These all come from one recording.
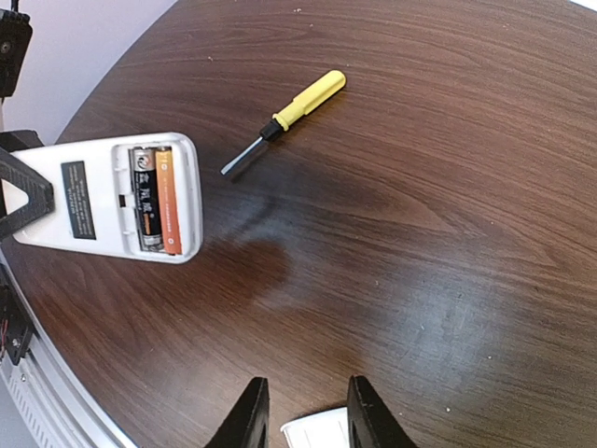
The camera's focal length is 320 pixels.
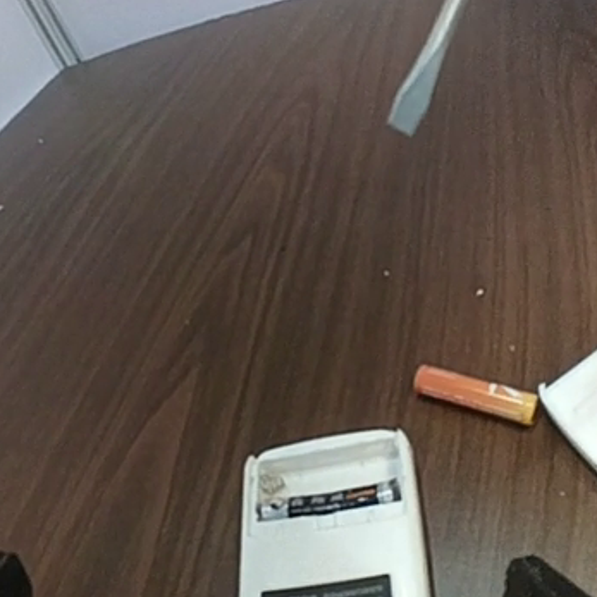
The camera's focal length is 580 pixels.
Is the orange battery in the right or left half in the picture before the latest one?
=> left
